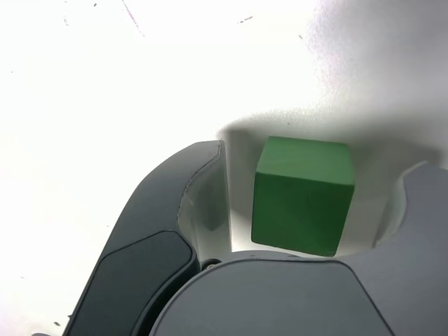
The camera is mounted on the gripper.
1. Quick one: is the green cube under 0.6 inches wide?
No
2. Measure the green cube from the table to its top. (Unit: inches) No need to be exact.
Approx. 2 inches
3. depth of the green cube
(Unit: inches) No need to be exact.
Approx. 4 inches
